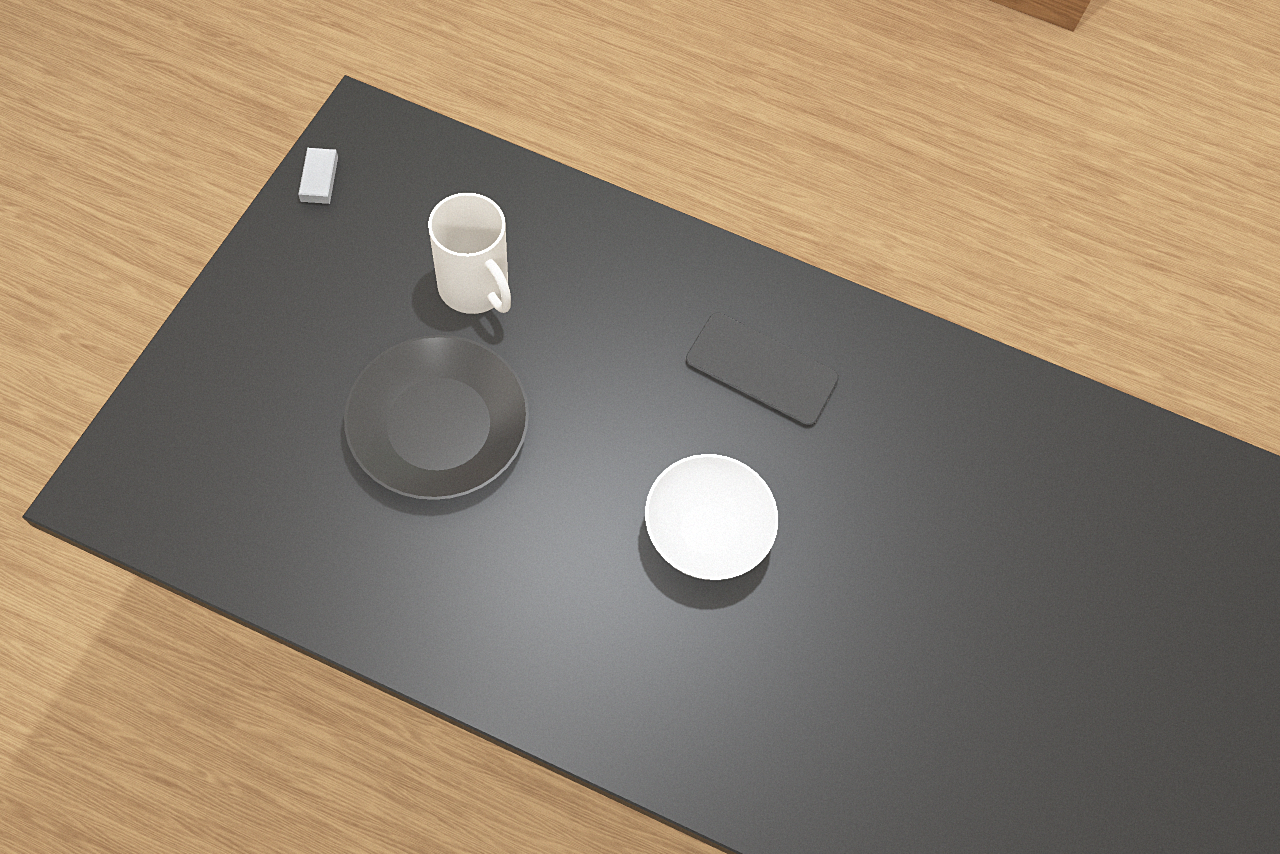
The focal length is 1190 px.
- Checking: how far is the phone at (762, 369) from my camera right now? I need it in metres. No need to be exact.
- Relative to the camera, the phone at (762, 369) sits at a depth of 1.3 metres.
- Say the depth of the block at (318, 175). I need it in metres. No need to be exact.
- From where the picture was taken, the block at (318, 175) is about 1.4 metres away.
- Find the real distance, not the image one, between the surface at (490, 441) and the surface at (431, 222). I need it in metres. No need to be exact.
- A string stretched from the surface at (490, 441) to the surface at (431, 222) would measure 0.2 metres.
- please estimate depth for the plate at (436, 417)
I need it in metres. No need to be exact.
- The plate at (436, 417) is at a depth of 1.3 metres.
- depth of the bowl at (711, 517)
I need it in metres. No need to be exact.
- The bowl at (711, 517) is at a depth of 1.2 metres.
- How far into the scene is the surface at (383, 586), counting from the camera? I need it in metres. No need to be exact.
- The picture puts the surface at (383, 586) at a depth of 1.2 metres.
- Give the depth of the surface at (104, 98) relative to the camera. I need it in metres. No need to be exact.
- By my estimate, the surface at (104, 98) is 2.3 metres from the camera.
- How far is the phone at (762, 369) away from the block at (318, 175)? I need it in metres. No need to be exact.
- The direct distance between the phone at (762, 369) and the block at (318, 175) works out to 0.5 metres.
